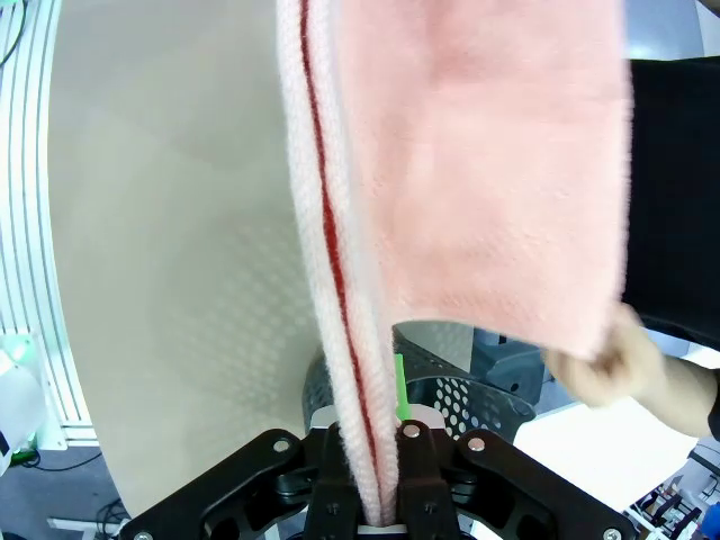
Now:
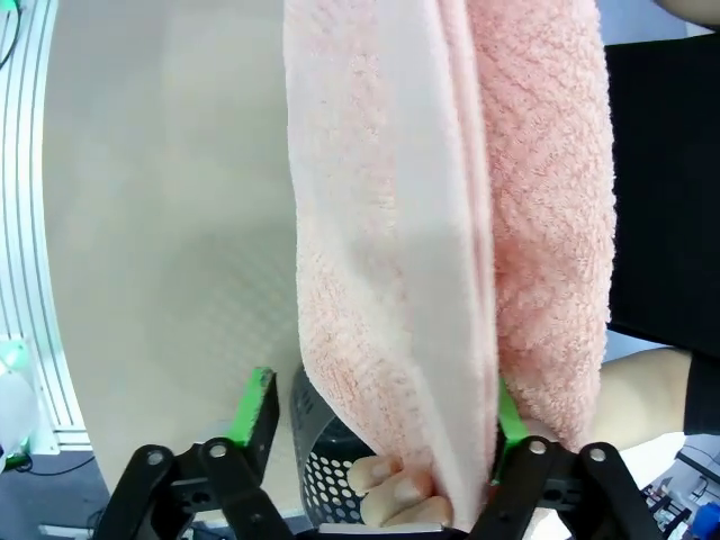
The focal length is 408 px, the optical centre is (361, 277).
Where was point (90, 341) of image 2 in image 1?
[97, 336]
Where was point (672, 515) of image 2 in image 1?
[682, 514]
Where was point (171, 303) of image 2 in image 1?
[180, 297]
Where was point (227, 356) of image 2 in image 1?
[238, 351]
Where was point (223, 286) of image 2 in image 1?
[234, 279]
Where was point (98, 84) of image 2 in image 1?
[105, 74]
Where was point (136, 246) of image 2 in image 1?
[144, 239]
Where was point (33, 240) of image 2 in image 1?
[40, 233]
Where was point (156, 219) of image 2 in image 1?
[165, 211]
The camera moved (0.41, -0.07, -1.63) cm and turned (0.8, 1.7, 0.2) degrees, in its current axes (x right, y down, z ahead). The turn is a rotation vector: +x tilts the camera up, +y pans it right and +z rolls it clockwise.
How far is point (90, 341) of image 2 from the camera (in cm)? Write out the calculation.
Same point in image 1: (97, 336)
Lens distortion: too large to triangulate
Depth ≈ 46.0 cm
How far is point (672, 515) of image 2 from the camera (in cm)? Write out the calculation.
Same point in image 1: (682, 514)
Lens distortion: too large to triangulate
Depth ≈ 243.7 cm
